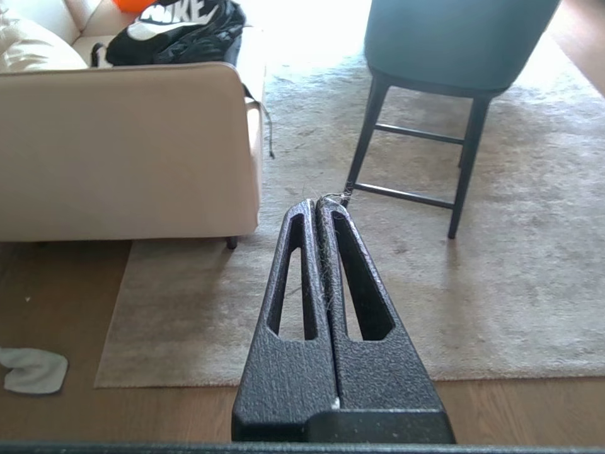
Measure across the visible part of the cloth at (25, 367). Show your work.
True span: about 12.1 cm
Edges: (23, 394), (28, 348)
Span in the image = sqrt((28 - 23)^2 + (394 - 348)^2) = 46 px
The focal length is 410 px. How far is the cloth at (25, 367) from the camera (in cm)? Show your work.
Distance from the camera = focal length * true span / span in the image = 410 * 12.1 / 46 = 107.8 cm
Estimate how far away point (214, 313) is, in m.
1.195
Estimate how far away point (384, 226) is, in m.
1.382
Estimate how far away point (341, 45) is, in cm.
217.2
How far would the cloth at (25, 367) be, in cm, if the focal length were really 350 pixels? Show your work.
Distance from the camera = focal length * true span / span in the image = 350 * 12.1 / 46 = 92.1 cm
